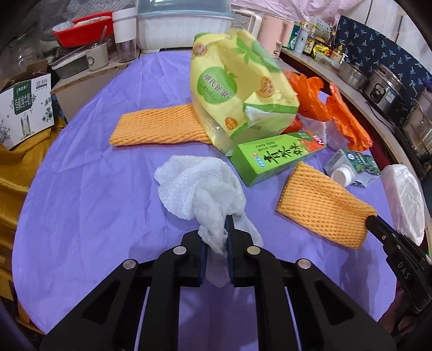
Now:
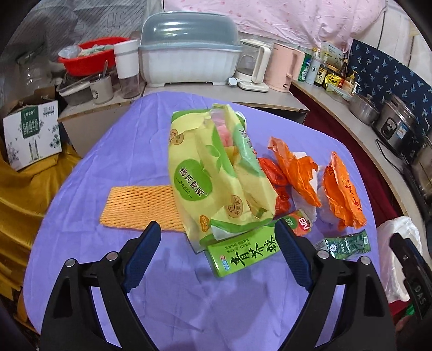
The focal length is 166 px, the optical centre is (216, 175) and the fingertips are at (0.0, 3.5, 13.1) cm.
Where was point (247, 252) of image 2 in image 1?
[277, 152]
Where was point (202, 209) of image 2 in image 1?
[227, 110]
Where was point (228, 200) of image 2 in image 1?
[258, 86]
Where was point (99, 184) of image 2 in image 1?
[105, 119]
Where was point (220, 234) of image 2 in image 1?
[257, 113]
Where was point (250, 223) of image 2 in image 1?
[281, 106]
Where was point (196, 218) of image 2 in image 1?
[221, 121]
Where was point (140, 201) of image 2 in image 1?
[156, 120]
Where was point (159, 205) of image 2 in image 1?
[177, 120]
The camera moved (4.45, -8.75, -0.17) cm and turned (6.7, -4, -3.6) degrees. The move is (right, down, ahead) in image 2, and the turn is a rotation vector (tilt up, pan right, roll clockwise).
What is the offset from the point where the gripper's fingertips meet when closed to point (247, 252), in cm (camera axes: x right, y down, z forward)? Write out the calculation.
In image 1: (277, 152)
Lens distortion: too large to triangulate
Depth ~ 17.2 cm
Right of the camera ~ 3.5 cm
Down from the camera ~ 8.8 cm
From the fingertips = (right, down, depth) - fingertips = (3.5, 8.8, 17.2) - (0.0, 3.5, 13.1) = (3.5, 5.3, 4.1) cm
Between the fingers? no
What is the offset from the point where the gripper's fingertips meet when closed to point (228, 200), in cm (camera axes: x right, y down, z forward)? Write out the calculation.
In image 1: (258, 86)
Lens distortion: too large to triangulate
Depth ~ 14.0 cm
Right of the camera = (x - centre x) * depth / focal length = (228 - 216) * 14.0 / 166 = 1.0 cm
Down from the camera = (y - centre y) * depth / focal length = (200 - 175) * 14.0 / 166 = 2.1 cm
From the fingertips = (right, down, depth) - fingertips = (1.0, 2.1, 14.0) - (0.0, 3.5, 13.1) = (1.0, -1.4, 0.9) cm
Between the fingers? maybe
